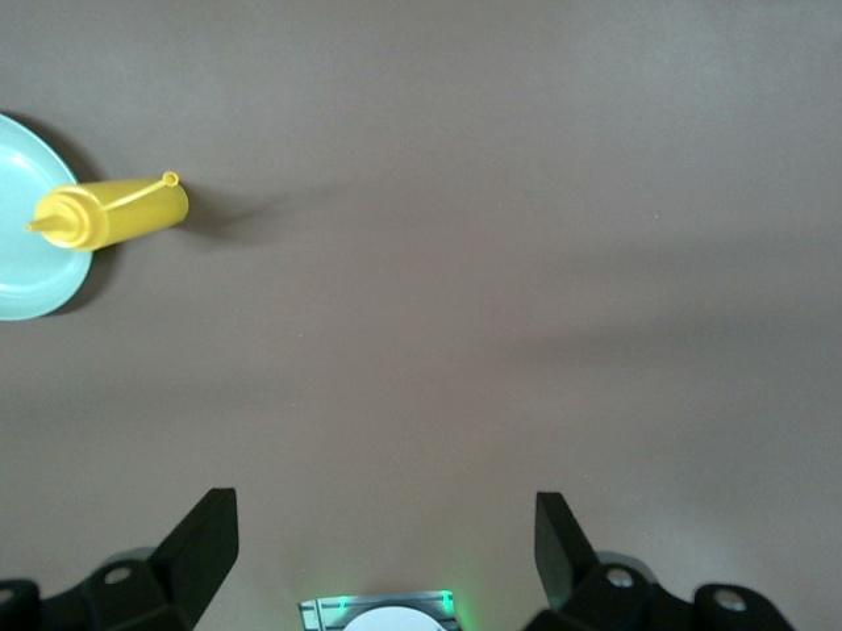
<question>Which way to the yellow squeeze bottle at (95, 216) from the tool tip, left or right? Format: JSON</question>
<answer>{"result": "left"}</answer>
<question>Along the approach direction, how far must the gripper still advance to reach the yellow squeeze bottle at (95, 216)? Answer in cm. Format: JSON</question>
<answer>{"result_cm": 20.2}</answer>
